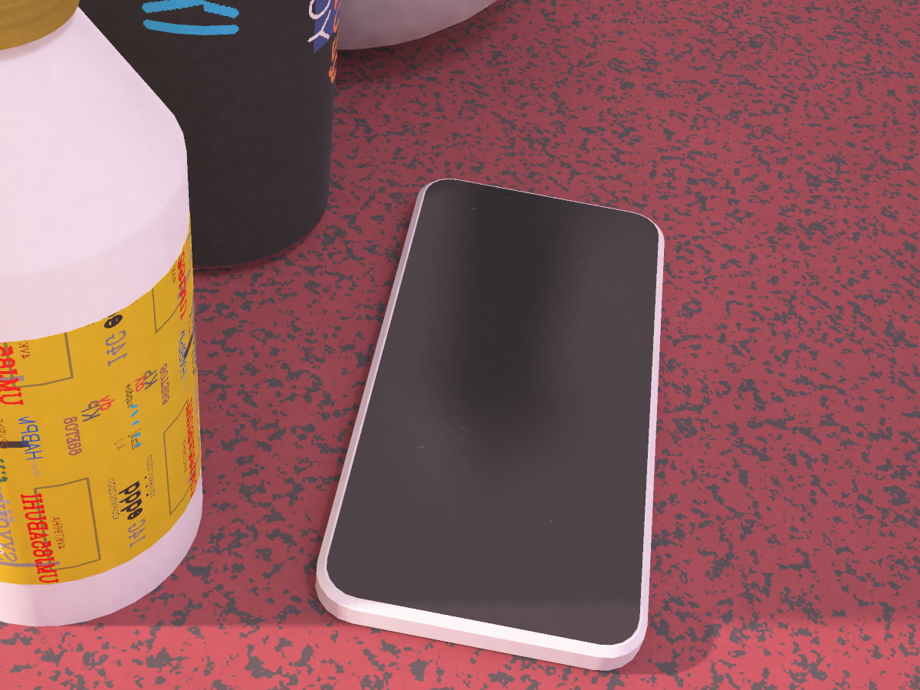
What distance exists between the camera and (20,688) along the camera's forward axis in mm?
238

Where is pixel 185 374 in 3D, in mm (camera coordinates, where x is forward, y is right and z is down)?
(229, -50, 5)

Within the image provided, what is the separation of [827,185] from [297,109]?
6.88 inches

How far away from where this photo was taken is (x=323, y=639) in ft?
0.829

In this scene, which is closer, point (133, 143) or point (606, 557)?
point (133, 143)

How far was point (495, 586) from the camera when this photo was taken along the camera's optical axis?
25.7 cm

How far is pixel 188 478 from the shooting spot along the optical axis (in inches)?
9.80

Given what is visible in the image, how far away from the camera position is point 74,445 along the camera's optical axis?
0.212 meters

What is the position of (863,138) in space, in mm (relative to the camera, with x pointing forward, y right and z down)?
(403, 131, -67)

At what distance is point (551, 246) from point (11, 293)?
0.177 metres

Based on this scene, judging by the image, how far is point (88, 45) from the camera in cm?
18.6

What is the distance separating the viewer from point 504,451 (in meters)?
0.282

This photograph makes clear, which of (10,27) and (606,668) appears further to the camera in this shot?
(606,668)

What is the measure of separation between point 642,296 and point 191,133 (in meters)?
0.121

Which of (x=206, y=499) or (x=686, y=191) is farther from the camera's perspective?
(x=686, y=191)

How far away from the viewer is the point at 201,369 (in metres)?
0.300

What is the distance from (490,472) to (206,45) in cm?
11.3
